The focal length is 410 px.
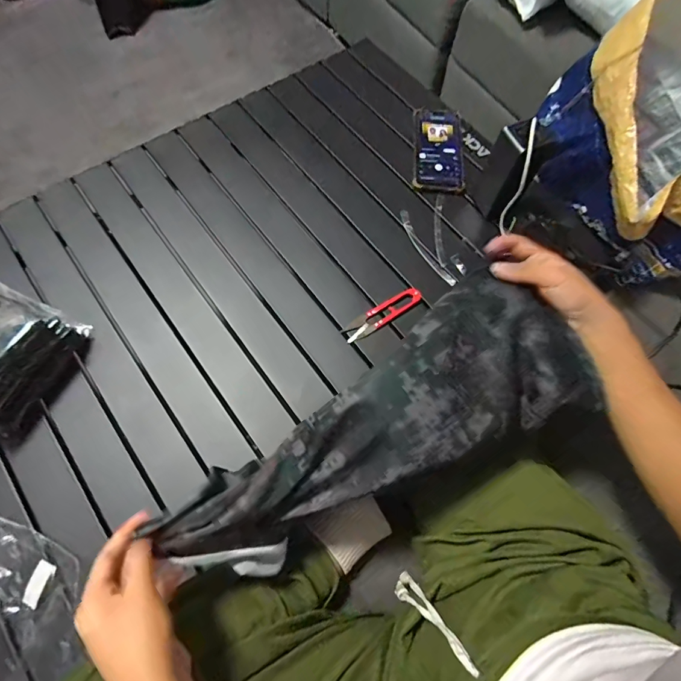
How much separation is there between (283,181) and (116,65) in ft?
3.69

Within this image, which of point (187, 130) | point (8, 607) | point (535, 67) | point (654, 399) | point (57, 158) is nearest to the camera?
point (654, 399)

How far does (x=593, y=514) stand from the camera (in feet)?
1.60

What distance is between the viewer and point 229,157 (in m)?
0.64

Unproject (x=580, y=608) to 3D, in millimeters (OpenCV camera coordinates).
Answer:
(211, 237, 362)

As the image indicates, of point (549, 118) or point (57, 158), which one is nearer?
point (549, 118)

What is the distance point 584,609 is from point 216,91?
1.53 m

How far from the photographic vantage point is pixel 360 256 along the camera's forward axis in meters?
0.59

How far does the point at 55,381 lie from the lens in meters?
0.49

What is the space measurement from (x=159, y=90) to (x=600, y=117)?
4.324 feet

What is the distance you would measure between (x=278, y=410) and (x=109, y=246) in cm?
34.4

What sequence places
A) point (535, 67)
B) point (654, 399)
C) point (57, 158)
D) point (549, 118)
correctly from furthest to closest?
point (57, 158), point (535, 67), point (549, 118), point (654, 399)

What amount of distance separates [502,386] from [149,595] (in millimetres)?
331

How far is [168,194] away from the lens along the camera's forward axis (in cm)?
61.8

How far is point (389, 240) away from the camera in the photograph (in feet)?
2.01

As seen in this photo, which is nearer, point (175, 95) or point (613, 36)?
point (613, 36)

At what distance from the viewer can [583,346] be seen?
0.39m

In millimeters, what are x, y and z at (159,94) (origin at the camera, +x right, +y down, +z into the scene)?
(-578, -784, 1308)

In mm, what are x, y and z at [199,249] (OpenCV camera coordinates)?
(-201, -129, 584)

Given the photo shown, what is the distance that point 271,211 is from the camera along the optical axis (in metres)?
0.61

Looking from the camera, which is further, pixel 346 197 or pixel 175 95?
pixel 175 95

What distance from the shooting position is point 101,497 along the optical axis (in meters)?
0.46

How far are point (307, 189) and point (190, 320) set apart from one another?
26.5 centimetres
